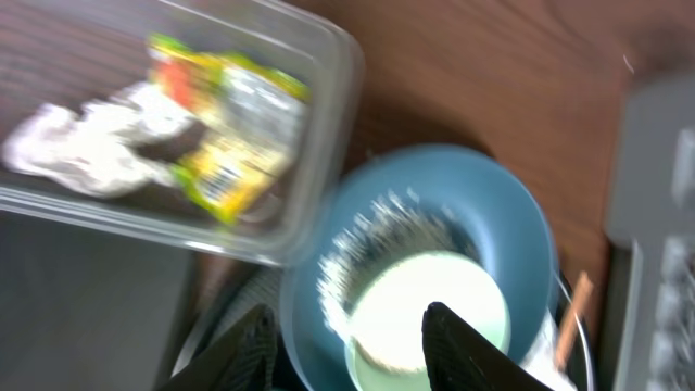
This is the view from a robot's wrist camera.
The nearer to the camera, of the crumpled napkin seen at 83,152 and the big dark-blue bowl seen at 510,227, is the crumpled napkin.
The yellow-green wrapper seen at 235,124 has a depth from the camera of twenty-three centimetres.
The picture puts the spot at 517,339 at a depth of twenty-seven centimetres.
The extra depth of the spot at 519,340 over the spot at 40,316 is four centimetres.
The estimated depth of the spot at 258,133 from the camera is twenty-three centimetres.
